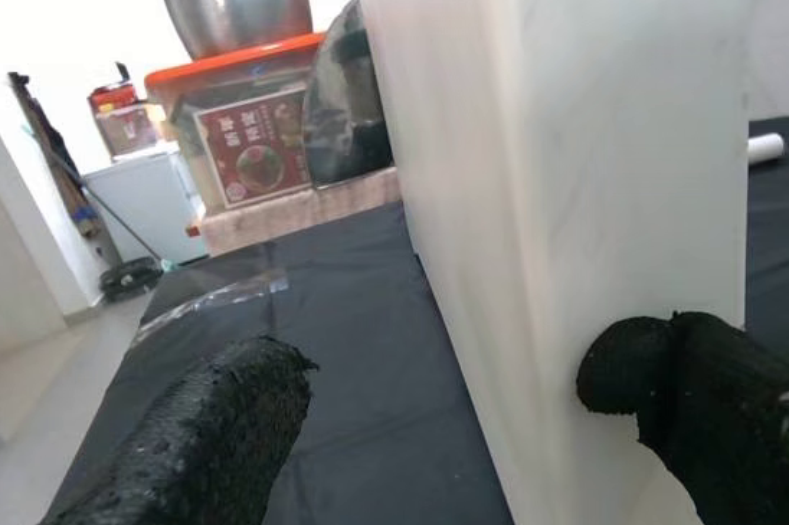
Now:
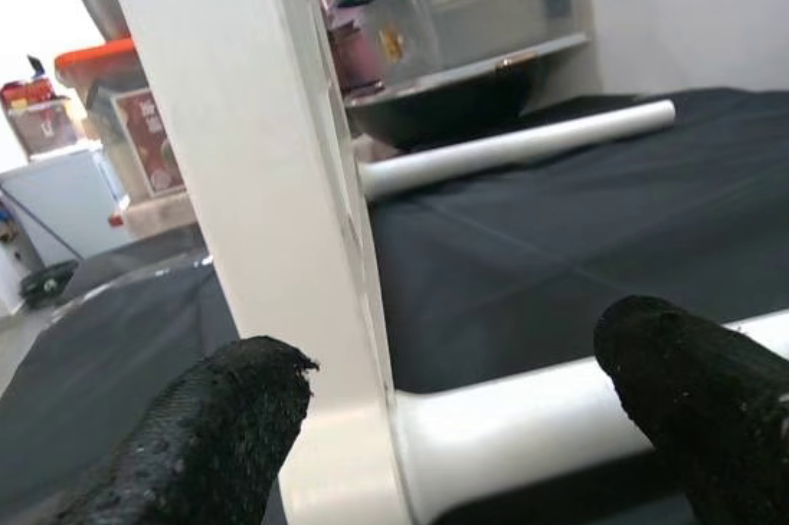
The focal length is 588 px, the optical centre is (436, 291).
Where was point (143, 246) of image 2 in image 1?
[221, 263]
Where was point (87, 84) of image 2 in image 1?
[172, 100]
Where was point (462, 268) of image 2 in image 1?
hidden
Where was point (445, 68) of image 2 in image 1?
hidden
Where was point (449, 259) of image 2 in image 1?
hidden
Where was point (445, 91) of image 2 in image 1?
hidden
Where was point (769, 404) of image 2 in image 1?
on the gripper
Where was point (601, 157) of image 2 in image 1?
hidden
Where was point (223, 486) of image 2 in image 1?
on the gripper
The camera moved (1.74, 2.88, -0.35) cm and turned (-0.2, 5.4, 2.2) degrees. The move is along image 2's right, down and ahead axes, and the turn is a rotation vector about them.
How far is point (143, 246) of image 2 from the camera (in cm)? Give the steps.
Match in image 1: (221, 263)
Lens distortion: small
With the camera's turn undone = (221, 263) rotated by (0.2, -5.4, -2.2) degrees = (155, 269)
Disparity in y = 269 - 246 = 23 px
Pixels from centre = 269 - 291 = -22 px
Depth = (focal length × move down - pixels from centre × move ahead) / disparity = (588 × 2.88 - (-22) × (-0.35)) / 23 = (1693.44 - 7.7) / 23 = 1685.74 / 23 = 73.3 cm
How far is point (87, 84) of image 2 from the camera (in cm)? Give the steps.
Match in image 1: (172, 100)
Lens distortion: small
With the camera's turn undone = (172, 100) rotated by (0.2, -5.4, -2.2) degrees = (94, 100)
Disparity in y = 100 - 84 = 16 px
Pixels from centre = 100 - 291 = -191 px
Depth = (focal length × move down - pixels from centre × move ahead) / disparity = (588 × 2.88 - (-191) × (-0.35)) / 16 = (1693.44 - 66.85) / 16 = 1626.59 / 16 = 101.7 cm
